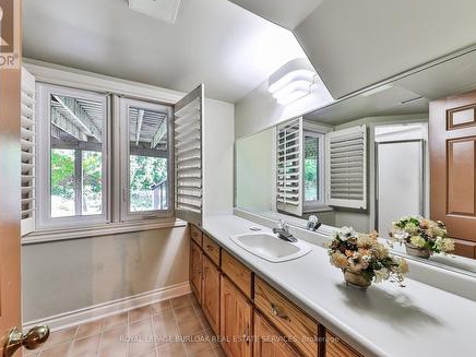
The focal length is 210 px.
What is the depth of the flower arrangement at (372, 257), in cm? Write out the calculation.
Opposite edges: (326, 250), (408, 266)
Actual size ≈ 32.3 cm
Size in the image = sqrt((408 - 326)^2 + (266 - 250)^2) = 84 px
Distance from the camera = focal length * actual size / size in the image = 210 * 32.3 / 84 = 80.7 cm
